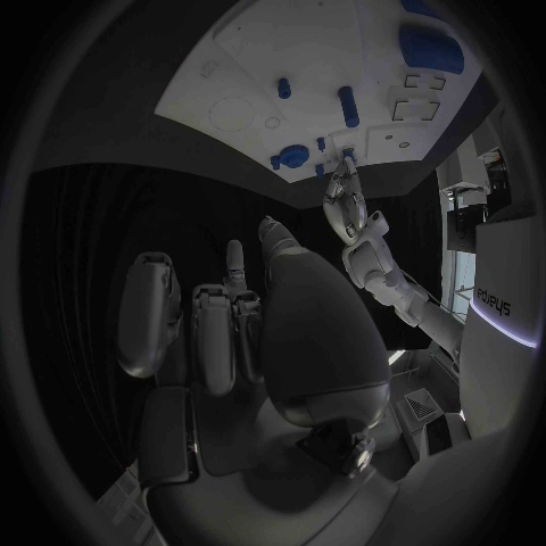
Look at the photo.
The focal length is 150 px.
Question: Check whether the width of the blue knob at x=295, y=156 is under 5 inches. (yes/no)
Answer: Yes

